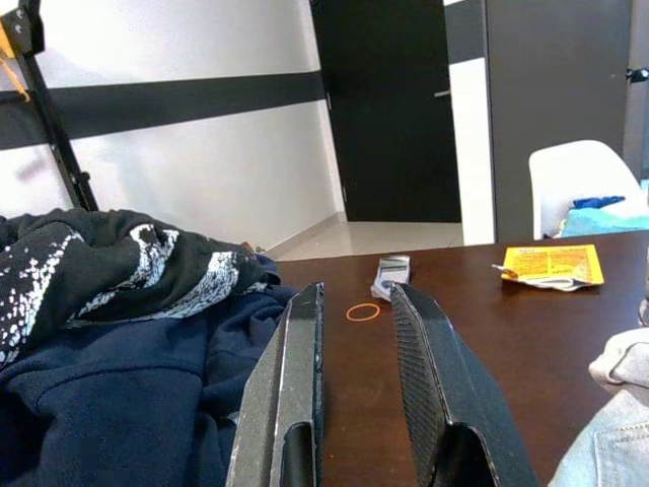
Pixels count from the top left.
Is the surface at [606, 175] at a shallower depth than the surface at [431, 390]?
A) Yes B) No
Answer:
B
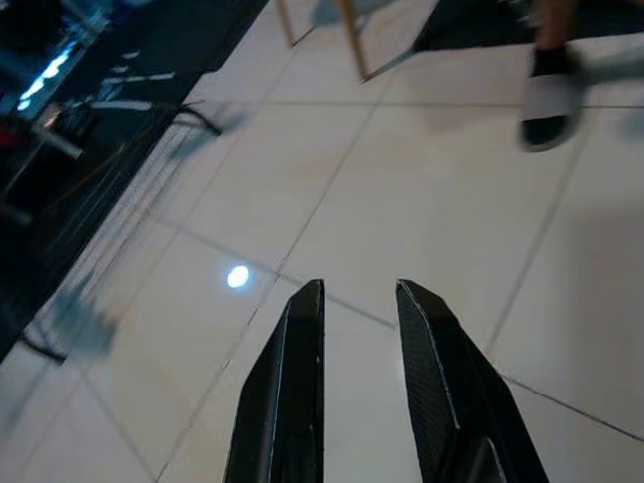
Is the surface at [551, 210] at a shallower depth than the surface at [442, 353]?
A) No B) Yes
Answer:
A
